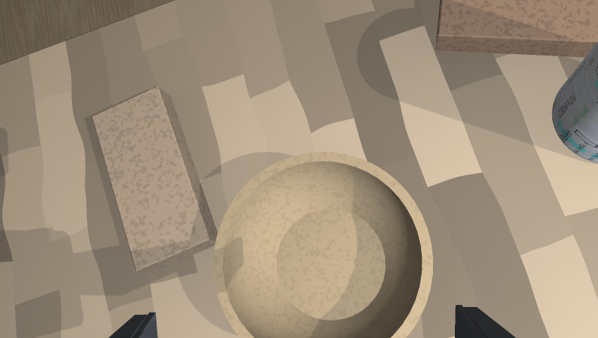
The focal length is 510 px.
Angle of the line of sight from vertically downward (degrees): 17
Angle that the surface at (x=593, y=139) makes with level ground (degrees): 90
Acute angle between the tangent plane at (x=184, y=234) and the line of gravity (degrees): 90
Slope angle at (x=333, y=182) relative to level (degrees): 62
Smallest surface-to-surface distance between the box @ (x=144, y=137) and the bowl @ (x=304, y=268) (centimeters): 2
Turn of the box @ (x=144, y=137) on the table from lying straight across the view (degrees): 68
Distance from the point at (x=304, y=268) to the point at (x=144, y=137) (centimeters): 12
